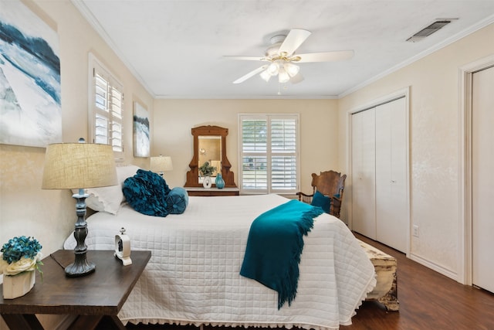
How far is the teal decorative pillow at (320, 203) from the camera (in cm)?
339.3
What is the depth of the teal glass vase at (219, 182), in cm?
419.1
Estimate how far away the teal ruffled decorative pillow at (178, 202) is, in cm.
211.5
